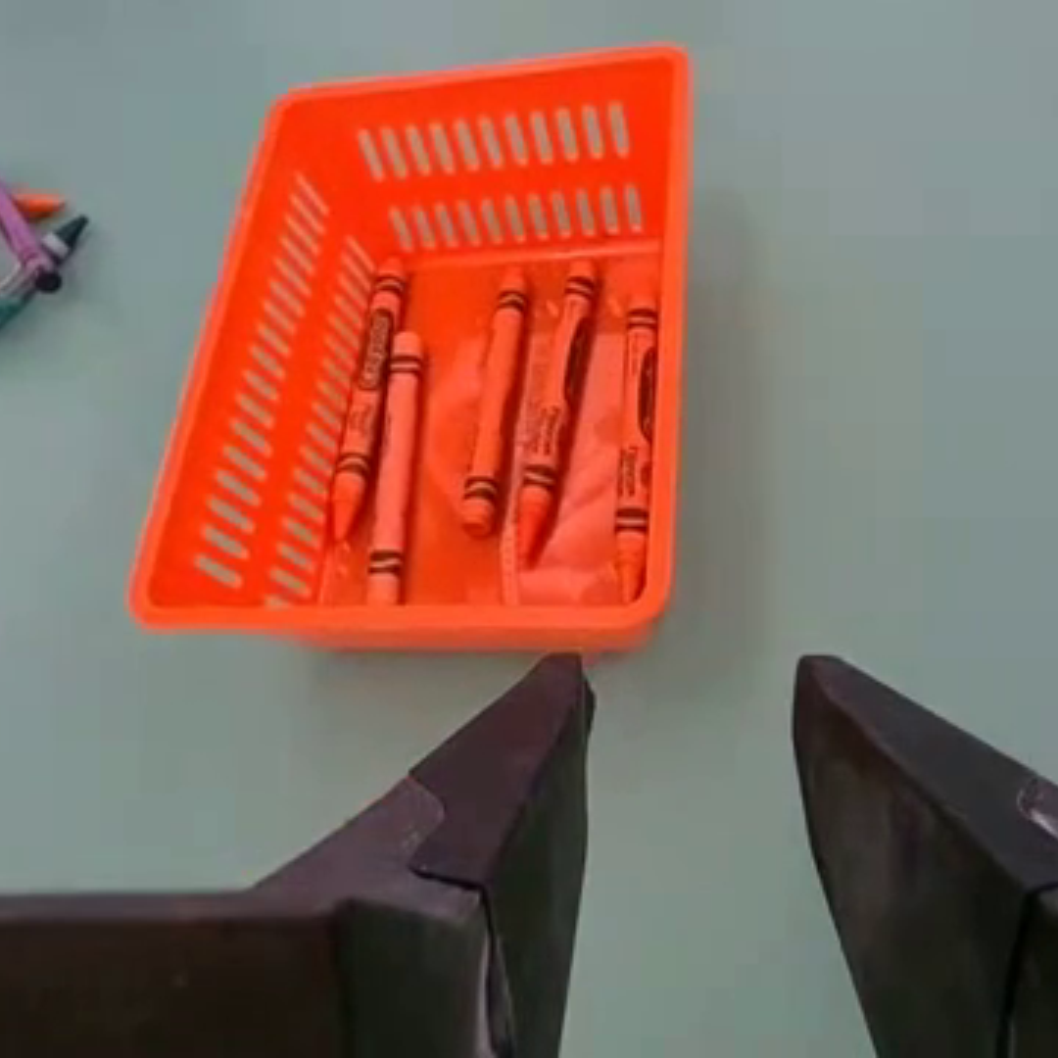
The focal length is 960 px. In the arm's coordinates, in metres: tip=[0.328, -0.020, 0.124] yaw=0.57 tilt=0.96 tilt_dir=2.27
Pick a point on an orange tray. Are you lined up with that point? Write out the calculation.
Orange tray: pixel (242, 442)
Spot straight below the gripper: (747, 926)
Offset right in the picture ≈ -0.111 m
Offset up in the picture ≈ 0.106 m
Picture right, in the arm's axes = (cos(yaw), sin(yaw)) = (cos(0.57), sin(0.57)) = (0.842, 0.540)
Picture up, in the arm's axes = (-sin(yaw), cos(yaw)) = (-0.540, 0.842)
Move = offset right · picture right + offset up · picture up = -0.111 · (0.842, 0.540) + 0.106 · (-0.540, 0.842) = (-0.151, 0.029) m
New position = tip + move = (0.328, -0.020) + (-0.151, 0.029) = (0.177, 0.009) m
Length of the move = √((-0.151)² + 0.029²) = 0.154 m
Lined up (within 0.02 m)? 0.154 ≥ 0.02, so no
